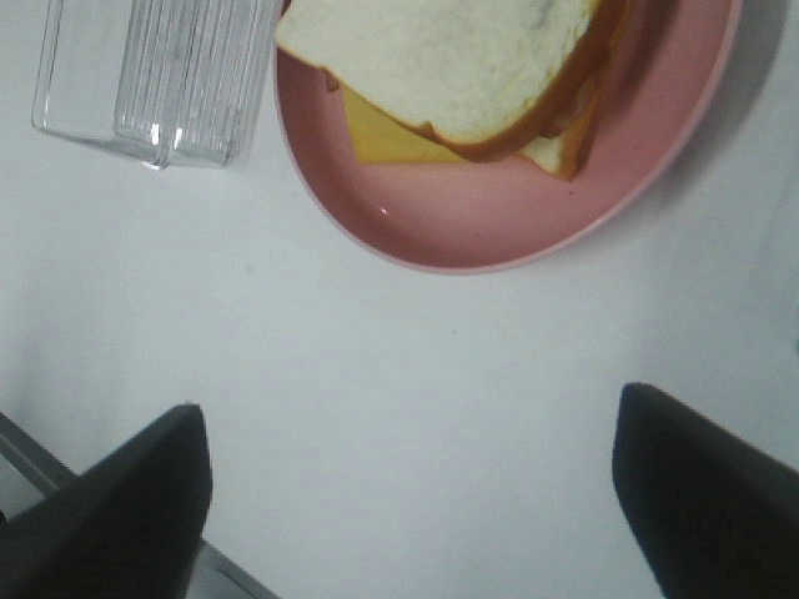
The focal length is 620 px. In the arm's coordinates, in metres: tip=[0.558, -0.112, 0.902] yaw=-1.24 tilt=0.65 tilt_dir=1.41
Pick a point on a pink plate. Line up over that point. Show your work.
Pink plate: at (433, 217)
Spot straight below the gripper: (612, 329)
Error right in the picture ~ -0.081 m
Error up in the picture ~ 0.046 m
Picture right, in the arm's axes = (cos(yaw), sin(yaw)) = (cos(-1.24), sin(-1.24)) = (0.325, -0.946)
Picture up, in the arm's axes = (-sin(yaw), cos(yaw)) = (0.946, 0.325)
Move = error right * picture right + error up * picture up = -0.081 * (0.325, -0.946) + 0.046 * (0.946, 0.325) = (0.017, 0.092) m
Target = tip + move = (0.558, -0.112) + (0.017, 0.092) = (0.575, -0.020) m
Length of the move = sqrt(0.017**2 + 0.092**2) = 0.094 m
Lined up to begin with (within 0.02 m)? 0.094 >= 0.02, so no
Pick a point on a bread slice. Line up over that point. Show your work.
Bread slice: at (447, 68)
Spot straight below the gripper: (612, 329)
Error right in the picture ~ -0.050 m
Error up in the picture ~ 0.100 m
Picture right, in the arm's axes = (cos(yaw), sin(yaw)) = (cos(-1.24), sin(-1.24)) = (0.325, -0.946)
Picture up, in the arm's axes = (-sin(yaw), cos(yaw)) = (0.946, 0.325)
Move = error right * picture right + error up * picture up = -0.050 * (0.325, -0.946) + 0.100 * (0.946, 0.325) = (0.078, 0.080) m
Target = tip + move = (0.558, -0.112) + (0.078, 0.080) = (0.636, -0.032) m
Length of the move = sqrt(0.078**2 + 0.080**2) = 0.112 m
Lined up to begin with (within 0.02 m)? 0.112 >= 0.02, so no
